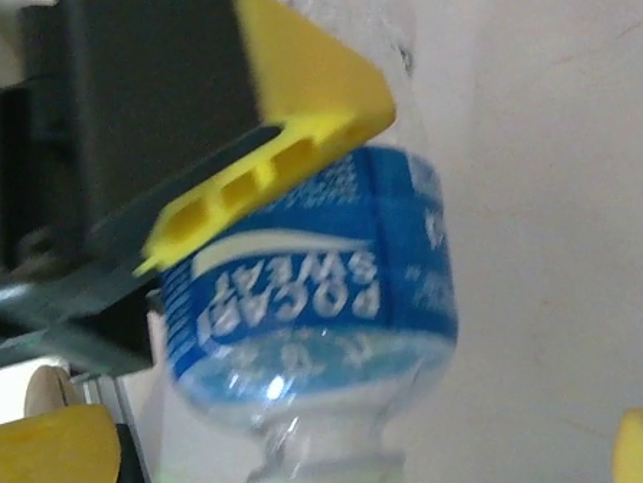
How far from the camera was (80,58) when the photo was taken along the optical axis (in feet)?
0.347

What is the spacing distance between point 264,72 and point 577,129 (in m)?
0.171

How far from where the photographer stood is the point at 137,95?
0.333 ft

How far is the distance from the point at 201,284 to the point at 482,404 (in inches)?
6.25

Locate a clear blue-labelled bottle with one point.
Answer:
(319, 289)

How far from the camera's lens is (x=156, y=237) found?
0.104 meters

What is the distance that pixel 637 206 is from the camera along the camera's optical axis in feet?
0.651

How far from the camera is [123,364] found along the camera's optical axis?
145 mm

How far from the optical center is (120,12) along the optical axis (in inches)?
4.31

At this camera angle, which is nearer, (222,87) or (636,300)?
(222,87)

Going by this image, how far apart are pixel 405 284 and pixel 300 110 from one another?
0.039 m

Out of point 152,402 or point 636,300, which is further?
point 152,402

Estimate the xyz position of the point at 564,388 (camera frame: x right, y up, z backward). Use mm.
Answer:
(89, -54, -202)

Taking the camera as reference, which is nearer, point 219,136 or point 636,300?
point 219,136

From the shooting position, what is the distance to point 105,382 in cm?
53.4

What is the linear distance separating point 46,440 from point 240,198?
0.051m

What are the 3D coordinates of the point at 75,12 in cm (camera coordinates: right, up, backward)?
(-4.7, 4.4, -11.0)

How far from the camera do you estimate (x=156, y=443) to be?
1.453 ft
